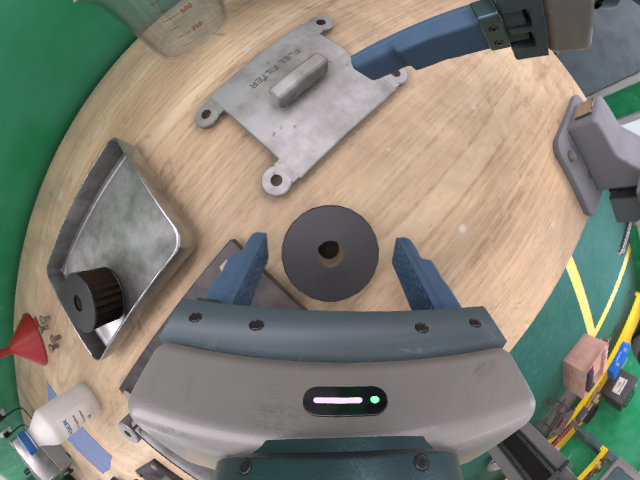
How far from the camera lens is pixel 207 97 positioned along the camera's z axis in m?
0.20

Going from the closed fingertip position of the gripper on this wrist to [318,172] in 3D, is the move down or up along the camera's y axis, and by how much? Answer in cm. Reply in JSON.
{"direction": "up", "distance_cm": 6.3}

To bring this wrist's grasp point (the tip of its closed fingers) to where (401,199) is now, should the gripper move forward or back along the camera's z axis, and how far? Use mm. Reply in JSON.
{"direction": "forward", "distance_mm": 42}

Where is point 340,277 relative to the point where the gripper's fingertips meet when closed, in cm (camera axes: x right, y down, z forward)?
(0.6, 1.9, -0.5)

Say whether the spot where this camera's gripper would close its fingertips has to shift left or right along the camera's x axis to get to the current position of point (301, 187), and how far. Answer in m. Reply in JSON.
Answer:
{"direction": "left", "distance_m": 0.023}

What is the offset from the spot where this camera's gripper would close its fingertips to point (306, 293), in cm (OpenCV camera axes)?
(-1.6, 3.0, -0.5)

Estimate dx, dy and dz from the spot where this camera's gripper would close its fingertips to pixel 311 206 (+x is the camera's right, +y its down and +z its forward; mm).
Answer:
(-15, -33, 43)

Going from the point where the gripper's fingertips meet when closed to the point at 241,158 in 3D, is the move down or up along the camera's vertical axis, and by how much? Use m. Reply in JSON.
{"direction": "up", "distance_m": 0.078}

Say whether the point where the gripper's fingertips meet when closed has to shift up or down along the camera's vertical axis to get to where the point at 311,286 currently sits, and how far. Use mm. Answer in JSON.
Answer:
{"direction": "down", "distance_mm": 25}

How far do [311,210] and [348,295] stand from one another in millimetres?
60

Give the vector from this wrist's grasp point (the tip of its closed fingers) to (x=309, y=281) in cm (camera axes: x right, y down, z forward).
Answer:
(-1.4, 2.2, -0.5)

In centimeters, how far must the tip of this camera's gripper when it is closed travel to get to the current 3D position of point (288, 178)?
7.3

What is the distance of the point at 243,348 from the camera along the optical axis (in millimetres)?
60

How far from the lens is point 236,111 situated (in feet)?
0.64

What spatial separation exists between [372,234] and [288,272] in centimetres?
6.0

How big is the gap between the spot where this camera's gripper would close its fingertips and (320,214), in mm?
24

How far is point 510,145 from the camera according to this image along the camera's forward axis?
201 mm

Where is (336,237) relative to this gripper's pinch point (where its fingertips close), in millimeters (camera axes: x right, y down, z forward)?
(3, -7, -6)

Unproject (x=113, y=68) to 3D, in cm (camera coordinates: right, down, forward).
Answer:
(-29.4, -24.4, 19.9)

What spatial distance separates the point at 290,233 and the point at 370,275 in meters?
0.06
